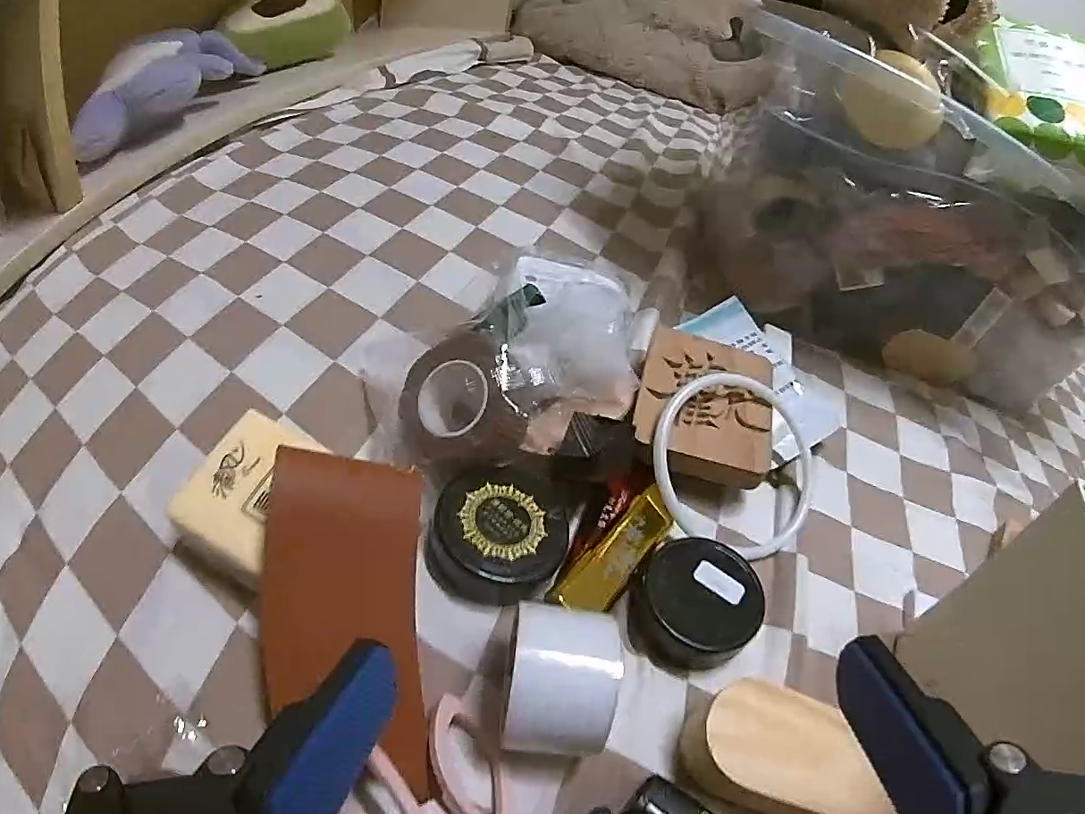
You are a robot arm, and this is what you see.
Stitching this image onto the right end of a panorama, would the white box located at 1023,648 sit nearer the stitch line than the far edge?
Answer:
No.
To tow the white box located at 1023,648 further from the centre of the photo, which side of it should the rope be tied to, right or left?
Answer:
Right.
